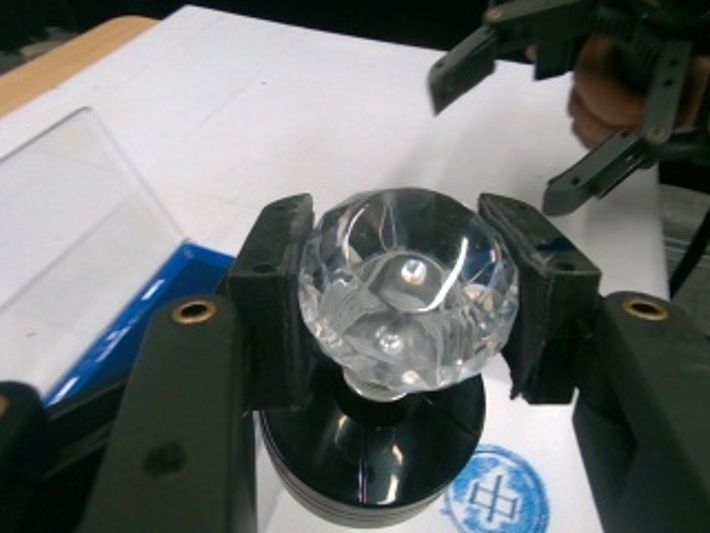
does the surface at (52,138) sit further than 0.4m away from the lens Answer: No
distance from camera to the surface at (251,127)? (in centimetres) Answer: 38.3cm
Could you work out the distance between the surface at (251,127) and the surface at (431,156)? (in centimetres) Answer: 14.4cm
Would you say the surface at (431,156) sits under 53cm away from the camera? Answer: Yes
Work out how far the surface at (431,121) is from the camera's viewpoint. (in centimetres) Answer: 39.2cm
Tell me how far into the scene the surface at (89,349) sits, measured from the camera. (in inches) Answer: 8.8in
